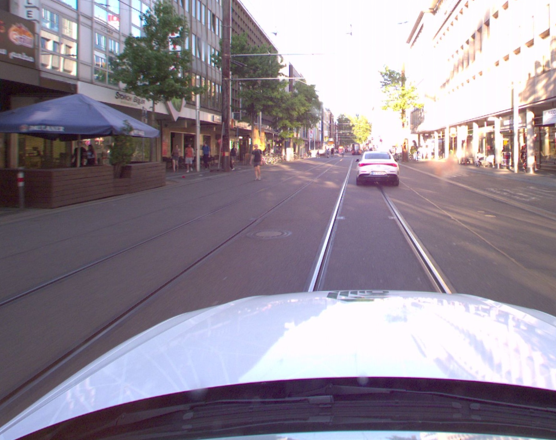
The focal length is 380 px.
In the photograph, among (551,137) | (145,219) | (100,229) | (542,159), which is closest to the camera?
(100,229)

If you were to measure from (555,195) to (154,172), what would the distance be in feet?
47.8

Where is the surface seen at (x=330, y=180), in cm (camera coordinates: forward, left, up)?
(1862, -268, 192)

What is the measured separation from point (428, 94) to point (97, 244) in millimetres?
44652

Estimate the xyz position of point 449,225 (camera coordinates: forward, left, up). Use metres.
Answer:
(7.32, -3.50, -0.14)

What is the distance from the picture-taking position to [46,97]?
54.3 ft

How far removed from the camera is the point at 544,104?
17620 millimetres

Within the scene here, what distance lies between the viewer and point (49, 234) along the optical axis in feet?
26.2

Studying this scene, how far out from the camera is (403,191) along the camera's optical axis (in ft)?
43.8

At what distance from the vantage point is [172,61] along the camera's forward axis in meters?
16.7

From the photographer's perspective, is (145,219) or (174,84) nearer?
(145,219)

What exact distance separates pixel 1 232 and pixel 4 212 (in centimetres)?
240

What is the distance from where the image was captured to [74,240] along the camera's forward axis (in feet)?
24.5

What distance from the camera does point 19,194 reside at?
35.2 feet

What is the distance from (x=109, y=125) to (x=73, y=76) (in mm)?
8199

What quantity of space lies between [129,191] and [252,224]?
7.34 m

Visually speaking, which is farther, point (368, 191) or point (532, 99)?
point (532, 99)

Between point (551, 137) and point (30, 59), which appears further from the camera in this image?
point (551, 137)

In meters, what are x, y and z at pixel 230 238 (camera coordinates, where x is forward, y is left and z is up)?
(7.18, 0.76, -0.27)

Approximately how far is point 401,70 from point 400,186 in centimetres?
3463

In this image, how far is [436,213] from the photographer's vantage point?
8.72 metres

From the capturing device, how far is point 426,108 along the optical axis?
142 feet

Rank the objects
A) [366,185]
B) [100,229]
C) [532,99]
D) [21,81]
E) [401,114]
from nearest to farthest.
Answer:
1. [100,229]
2. [21,81]
3. [366,185]
4. [532,99]
5. [401,114]
